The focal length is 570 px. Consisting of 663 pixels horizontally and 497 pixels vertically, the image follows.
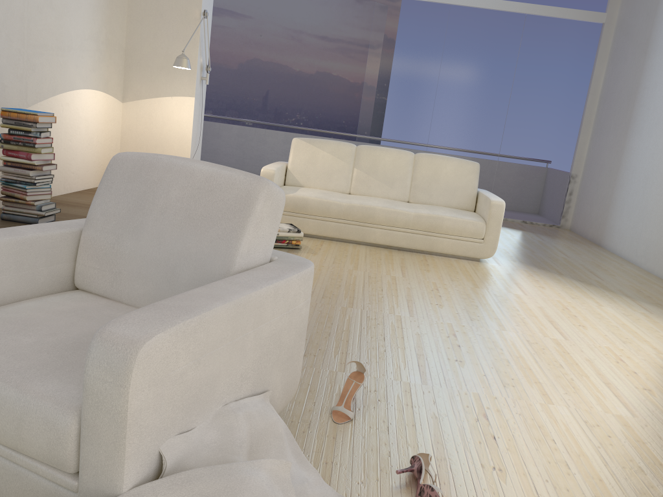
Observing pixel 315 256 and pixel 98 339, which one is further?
pixel 315 256

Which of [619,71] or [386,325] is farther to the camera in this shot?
[619,71]

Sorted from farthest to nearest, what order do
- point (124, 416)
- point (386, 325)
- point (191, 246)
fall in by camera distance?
point (386, 325) → point (191, 246) → point (124, 416)

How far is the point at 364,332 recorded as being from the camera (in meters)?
2.98

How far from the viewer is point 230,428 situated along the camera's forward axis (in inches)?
57.1

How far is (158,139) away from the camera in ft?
18.5

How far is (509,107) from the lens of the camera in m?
7.81

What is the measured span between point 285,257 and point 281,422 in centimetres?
53

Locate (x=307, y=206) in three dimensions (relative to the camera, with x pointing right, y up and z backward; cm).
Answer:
(-21, 37, -508)

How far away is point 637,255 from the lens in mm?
5981

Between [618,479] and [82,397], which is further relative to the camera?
[618,479]

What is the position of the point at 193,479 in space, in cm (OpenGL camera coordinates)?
(-30, -50, -124)

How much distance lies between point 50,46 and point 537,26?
19.7ft

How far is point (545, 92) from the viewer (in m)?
7.73

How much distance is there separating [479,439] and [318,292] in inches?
66.0

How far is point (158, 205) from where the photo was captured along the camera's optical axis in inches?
71.6

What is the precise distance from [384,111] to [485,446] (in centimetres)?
647

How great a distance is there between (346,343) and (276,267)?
1130mm

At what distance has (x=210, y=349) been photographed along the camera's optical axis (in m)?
1.37

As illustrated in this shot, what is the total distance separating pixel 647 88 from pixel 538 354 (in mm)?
4686

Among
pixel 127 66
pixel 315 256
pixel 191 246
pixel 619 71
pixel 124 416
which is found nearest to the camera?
pixel 124 416

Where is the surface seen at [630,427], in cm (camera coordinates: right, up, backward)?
(121, -72, -232)

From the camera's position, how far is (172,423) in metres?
1.29
